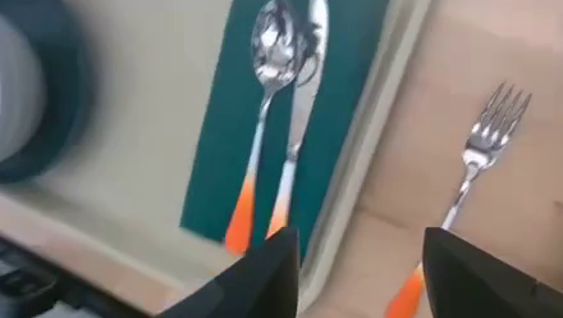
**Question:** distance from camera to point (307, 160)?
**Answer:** The camera is 32.2 cm from point (307, 160).

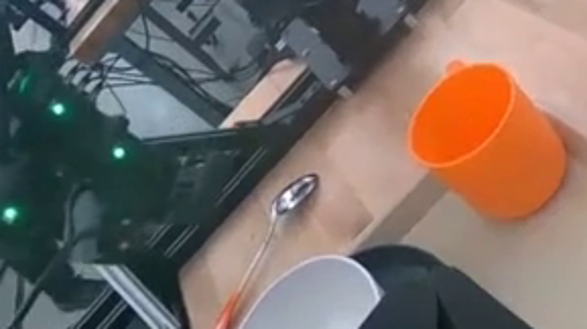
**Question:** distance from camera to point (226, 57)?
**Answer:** The camera is 329.0 cm from point (226, 57).

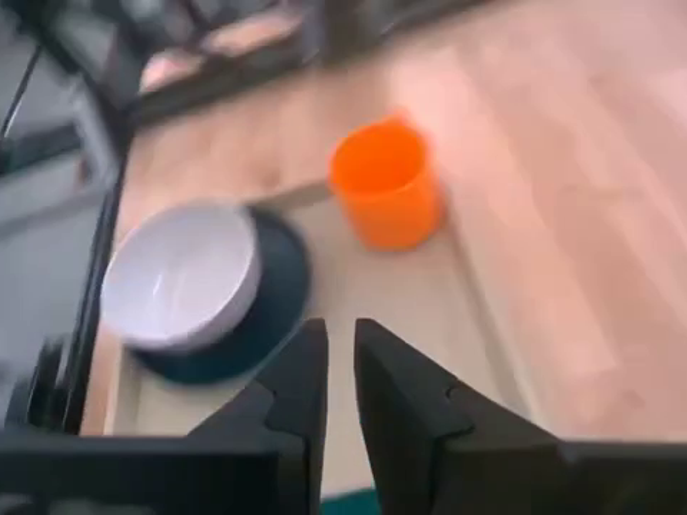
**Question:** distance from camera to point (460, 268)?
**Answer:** The camera is 41.5 cm from point (460, 268).

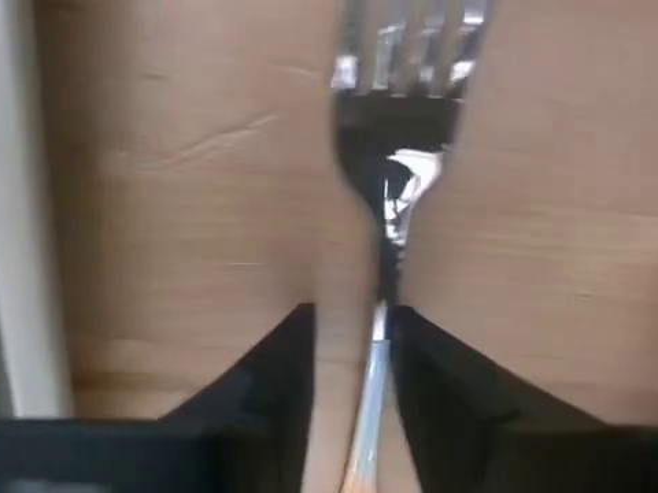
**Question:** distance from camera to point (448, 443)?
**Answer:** The camera is 7.0 cm from point (448, 443).

